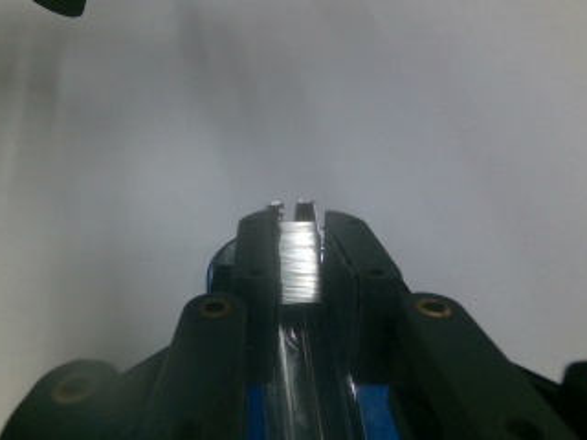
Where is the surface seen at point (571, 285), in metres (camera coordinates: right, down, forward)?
(0.102, 0.024, 0.154)

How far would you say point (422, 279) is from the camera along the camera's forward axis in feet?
0.498

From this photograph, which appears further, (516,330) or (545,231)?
(545,231)

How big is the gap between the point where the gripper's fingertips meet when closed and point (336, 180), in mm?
68

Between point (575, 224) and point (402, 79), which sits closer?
point (575, 224)

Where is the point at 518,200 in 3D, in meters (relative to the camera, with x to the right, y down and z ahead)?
(0.093, -0.008, 0.173)

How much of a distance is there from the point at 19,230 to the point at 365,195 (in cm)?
14.3

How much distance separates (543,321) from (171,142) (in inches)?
6.48

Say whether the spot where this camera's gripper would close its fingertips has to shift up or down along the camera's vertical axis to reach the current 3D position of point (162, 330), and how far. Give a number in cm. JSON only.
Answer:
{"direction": "down", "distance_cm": 3.2}

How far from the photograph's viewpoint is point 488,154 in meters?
0.185

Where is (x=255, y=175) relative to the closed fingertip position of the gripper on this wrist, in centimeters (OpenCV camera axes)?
(-1.7, -2.6, 6.0)

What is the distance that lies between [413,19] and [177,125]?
0.502 feet

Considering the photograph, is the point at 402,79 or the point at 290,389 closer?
the point at 290,389

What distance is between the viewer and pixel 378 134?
7.42 inches

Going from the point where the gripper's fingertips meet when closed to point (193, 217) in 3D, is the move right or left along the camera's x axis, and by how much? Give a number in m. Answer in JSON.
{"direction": "left", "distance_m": 0.041}

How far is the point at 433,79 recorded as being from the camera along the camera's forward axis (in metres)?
0.210

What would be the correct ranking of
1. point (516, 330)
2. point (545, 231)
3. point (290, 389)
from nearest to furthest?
point (290, 389)
point (516, 330)
point (545, 231)

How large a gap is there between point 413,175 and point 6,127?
0.627ft

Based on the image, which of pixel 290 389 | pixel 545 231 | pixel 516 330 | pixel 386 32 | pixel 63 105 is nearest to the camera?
pixel 290 389

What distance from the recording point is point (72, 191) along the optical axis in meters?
0.164

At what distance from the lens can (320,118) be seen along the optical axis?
0.192 meters

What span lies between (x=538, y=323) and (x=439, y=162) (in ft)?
0.245

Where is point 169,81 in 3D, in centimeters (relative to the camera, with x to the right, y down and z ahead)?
(-6.4, -7.2, 20.2)

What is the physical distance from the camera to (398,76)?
8.29 inches

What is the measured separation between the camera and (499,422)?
4.9cm

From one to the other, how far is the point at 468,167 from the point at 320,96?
0.253 ft

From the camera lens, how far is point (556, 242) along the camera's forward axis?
16.3 cm
